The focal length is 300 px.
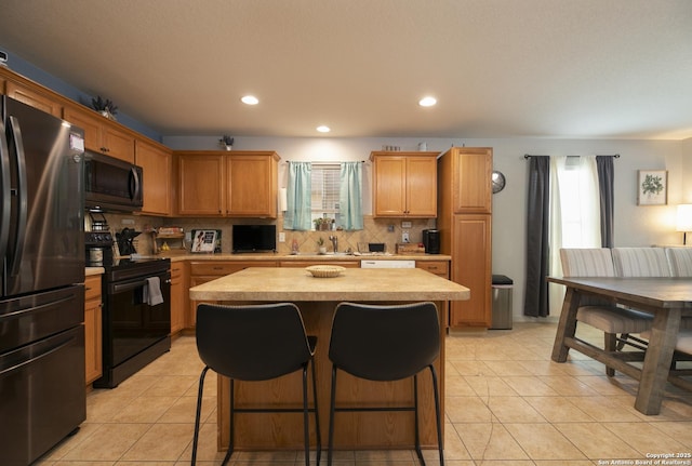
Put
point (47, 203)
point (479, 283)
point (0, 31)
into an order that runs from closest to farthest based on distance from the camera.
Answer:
1. point (47, 203)
2. point (0, 31)
3. point (479, 283)

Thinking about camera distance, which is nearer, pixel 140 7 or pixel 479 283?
pixel 140 7

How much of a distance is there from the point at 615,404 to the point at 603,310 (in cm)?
81

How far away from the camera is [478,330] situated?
378 cm

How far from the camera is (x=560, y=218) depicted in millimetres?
4312

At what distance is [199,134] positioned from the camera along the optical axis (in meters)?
4.26

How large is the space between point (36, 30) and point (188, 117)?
1.54m

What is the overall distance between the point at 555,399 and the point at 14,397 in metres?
3.29

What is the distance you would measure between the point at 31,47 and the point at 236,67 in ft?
4.73

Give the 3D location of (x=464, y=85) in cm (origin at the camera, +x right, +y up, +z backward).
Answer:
(110, 136, -281)

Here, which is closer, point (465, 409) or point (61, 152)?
point (61, 152)

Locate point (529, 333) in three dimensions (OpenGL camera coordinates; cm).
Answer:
(230, -126, -382)

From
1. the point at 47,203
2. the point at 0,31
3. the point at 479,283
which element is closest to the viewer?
the point at 47,203

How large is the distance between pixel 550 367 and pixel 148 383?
3.55 metres

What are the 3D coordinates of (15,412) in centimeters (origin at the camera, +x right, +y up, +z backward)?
(-160, -87, -147)

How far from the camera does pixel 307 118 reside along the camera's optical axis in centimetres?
360

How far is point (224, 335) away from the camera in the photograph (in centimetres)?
125

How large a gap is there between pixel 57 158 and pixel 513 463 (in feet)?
9.83

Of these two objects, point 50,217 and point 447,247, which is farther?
point 447,247

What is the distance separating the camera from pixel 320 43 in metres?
2.18

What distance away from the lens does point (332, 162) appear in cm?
437

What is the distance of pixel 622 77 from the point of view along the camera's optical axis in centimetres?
265

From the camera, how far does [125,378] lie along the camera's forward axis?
256cm
